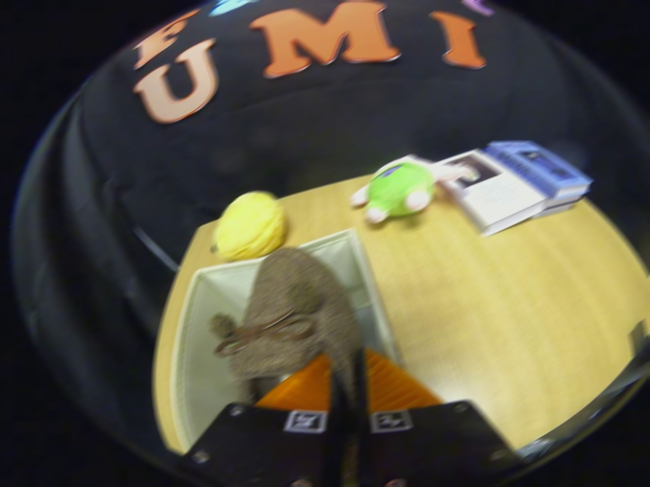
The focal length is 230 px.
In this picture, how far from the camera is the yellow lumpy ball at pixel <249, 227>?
42.6 cm
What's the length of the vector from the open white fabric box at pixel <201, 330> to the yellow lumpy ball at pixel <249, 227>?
25.5 cm
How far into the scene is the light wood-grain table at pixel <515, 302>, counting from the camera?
25.5 cm
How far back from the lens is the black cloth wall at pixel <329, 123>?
57.9 cm
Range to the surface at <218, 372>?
20.1 cm
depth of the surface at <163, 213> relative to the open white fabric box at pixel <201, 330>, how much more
52.5 cm
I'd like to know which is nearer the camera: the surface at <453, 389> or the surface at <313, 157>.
the surface at <453, 389>
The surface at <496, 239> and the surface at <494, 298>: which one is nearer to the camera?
the surface at <494, 298>
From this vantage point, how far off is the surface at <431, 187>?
37.7 cm
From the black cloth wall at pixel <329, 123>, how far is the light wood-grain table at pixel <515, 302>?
64.6 cm
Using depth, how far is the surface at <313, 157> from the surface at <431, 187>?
39.8 cm
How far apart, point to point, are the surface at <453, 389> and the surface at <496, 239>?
31.0 cm
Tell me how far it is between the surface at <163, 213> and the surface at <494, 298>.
101.7 cm
